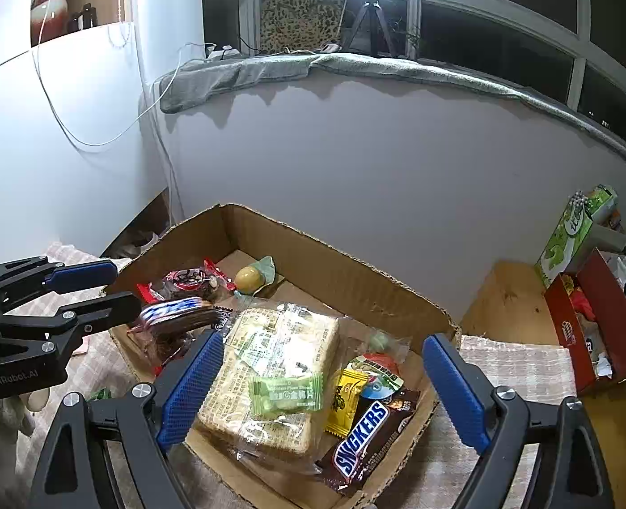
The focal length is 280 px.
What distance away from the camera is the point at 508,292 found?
0.559 m

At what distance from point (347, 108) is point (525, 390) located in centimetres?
54.2

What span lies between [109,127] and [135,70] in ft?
0.552

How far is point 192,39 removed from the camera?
24.14 inches

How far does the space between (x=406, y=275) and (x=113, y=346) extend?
0.705 m

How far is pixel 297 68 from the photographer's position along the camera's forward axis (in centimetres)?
45.5

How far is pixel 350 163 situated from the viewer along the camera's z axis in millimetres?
573

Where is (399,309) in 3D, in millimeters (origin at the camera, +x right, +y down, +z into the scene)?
(66, 42, 201)

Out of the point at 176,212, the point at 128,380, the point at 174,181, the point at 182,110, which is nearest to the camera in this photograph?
the point at 128,380

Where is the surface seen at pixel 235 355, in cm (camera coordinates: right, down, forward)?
(-5.6, 7.2, 18.3)

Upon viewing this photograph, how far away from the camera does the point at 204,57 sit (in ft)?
2.317

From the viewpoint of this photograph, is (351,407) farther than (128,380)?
No

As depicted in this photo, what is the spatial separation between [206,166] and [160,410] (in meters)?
0.702

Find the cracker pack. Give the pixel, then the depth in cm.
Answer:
[275, 370], 17.2 cm

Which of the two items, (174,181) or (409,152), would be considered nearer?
(409,152)

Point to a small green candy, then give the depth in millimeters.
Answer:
(286,392), 156 millimeters

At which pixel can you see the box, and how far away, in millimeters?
(333, 263), 227 millimeters

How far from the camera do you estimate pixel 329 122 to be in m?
0.525

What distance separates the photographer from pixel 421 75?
0.411 m

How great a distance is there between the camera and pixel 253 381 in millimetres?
162
